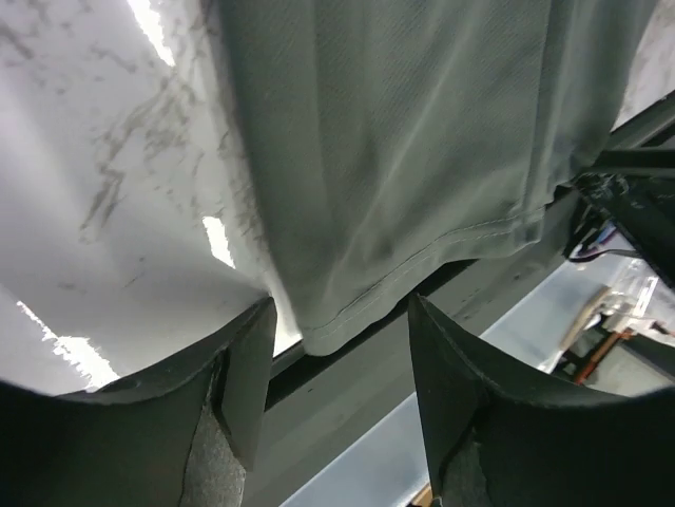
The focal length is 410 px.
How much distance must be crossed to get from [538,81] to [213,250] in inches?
5.44

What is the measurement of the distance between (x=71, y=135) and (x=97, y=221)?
2.0cm

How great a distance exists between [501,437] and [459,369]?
24mm

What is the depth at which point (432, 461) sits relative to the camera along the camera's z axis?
108 millimetres

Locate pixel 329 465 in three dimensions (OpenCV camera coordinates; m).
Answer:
(-0.010, 0.147, 0.288)

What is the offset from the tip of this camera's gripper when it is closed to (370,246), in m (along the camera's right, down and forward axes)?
(0.012, -0.022, 0.008)

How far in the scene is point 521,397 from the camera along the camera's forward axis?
0.210 feet

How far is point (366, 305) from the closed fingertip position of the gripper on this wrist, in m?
0.029

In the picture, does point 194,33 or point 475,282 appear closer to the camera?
point 194,33

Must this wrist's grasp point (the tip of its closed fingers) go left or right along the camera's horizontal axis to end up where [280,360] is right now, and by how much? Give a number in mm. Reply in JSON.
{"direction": "left", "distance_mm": 26}

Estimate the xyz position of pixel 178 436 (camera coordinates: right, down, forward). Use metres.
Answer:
(-0.026, 0.028, 0.064)

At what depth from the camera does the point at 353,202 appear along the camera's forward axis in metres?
0.138

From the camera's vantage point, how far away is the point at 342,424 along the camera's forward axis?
0.259 meters

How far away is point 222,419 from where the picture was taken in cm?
8.6

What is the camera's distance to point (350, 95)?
4.56 inches

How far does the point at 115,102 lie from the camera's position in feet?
0.269

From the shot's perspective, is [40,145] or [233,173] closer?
[40,145]

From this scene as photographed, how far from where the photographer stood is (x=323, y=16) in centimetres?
9.7

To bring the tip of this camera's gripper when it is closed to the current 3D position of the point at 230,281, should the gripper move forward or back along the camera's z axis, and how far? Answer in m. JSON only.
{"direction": "back", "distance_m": 0.018}

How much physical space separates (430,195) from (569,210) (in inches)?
8.59

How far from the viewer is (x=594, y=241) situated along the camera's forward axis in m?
0.384

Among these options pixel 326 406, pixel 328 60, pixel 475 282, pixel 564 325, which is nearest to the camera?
pixel 328 60

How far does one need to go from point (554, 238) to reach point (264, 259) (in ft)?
0.936

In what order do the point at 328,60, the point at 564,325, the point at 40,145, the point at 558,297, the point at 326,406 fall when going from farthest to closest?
1. the point at 564,325
2. the point at 558,297
3. the point at 326,406
4. the point at 328,60
5. the point at 40,145

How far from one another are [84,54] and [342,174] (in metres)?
0.073

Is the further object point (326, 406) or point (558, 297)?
point (558, 297)

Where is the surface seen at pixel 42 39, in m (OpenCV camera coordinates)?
(-0.051, -0.037, 0.070)
